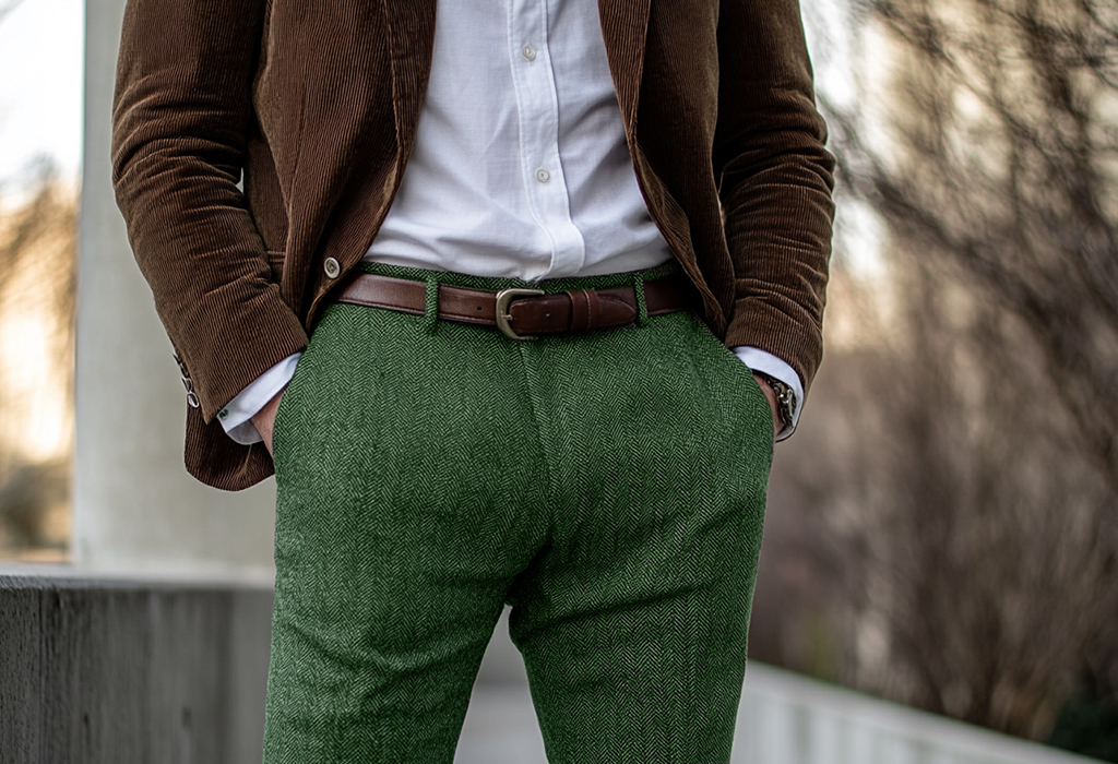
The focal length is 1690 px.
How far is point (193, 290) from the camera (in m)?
1.502
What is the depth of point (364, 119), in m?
1.505
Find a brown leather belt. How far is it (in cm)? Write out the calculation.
Pixel: (522, 303)
Endpoints: (337, 300), (687, 307)
Span in the image = √((687 − 337)² + (307 − 300)²) = 350 px
True span ≈ 31.0 cm
Distance = focal length × true span ÷ span in the image = 1690 × 31.0 ÷ 350 = 149.7 cm
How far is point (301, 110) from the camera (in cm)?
152.3
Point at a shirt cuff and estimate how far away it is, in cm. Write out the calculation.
Pixel: (778, 373)
Endpoints: (747, 345), (798, 424)
Span in the image = √((798 − 747)² + (424 − 345)²) = 94 px
True span ≈ 9.1 cm
Distance = focal length × true span ÷ span in the image = 1690 × 9.1 ÷ 94 = 163.6 cm
